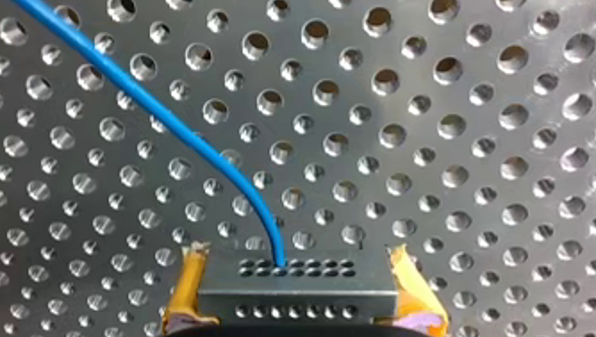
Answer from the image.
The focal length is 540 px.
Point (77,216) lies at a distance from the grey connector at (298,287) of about 14 cm.
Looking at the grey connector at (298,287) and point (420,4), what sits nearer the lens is the grey connector at (298,287).
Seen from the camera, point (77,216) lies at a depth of 22 cm.
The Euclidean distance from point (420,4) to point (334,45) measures 3 cm.
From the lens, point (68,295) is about 24 cm away.
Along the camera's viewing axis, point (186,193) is 21 cm out.
